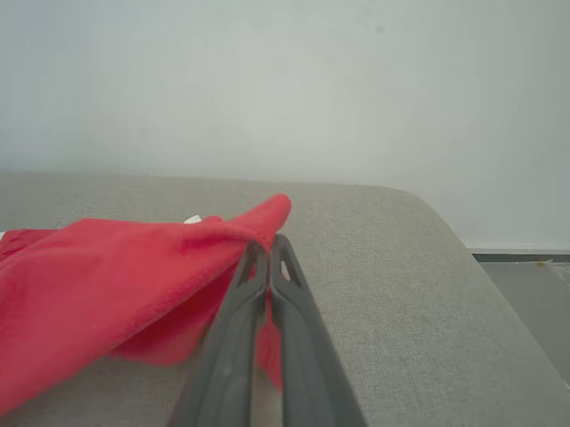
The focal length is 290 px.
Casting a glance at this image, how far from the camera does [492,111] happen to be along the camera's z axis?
569mm

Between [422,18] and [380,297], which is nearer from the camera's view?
[380,297]

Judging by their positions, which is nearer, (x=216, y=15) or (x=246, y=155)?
(x=216, y=15)

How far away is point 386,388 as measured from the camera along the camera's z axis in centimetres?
22.4

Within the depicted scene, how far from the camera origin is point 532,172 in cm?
66.5

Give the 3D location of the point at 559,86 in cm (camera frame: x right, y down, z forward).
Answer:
(52.1, -24.1, 55.0)

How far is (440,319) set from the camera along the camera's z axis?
287 mm

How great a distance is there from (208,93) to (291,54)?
14.8 centimetres

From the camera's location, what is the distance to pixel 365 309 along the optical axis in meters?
0.279

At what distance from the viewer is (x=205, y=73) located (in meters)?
0.478

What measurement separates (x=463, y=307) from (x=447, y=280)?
38 millimetres

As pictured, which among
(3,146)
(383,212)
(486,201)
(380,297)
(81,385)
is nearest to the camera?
(81,385)

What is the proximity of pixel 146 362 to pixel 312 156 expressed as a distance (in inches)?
18.42

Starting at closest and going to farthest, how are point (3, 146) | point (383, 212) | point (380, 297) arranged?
point (380, 297), point (383, 212), point (3, 146)

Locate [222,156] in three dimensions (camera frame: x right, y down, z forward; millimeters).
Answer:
(-119, -110, 565)

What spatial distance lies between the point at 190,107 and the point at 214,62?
8.4 cm

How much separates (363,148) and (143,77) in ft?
1.337

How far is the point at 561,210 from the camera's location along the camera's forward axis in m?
0.749

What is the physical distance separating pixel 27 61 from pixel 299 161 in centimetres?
47.0

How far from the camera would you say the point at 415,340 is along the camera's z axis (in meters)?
0.262

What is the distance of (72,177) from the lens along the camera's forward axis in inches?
15.48

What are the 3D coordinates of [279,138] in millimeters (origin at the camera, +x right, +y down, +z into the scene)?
(-9, -140, 557)
